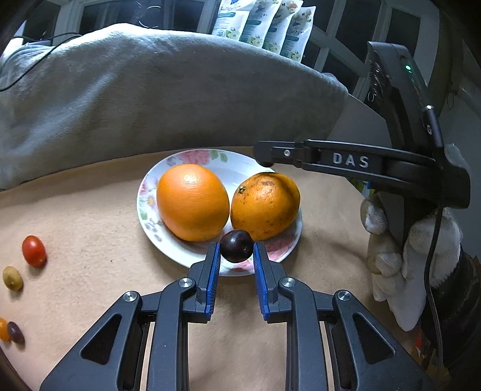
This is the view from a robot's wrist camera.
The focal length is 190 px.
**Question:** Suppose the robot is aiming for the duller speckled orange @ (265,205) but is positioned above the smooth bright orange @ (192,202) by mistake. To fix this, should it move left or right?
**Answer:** right

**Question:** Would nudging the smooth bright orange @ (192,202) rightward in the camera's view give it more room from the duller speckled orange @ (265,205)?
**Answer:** no

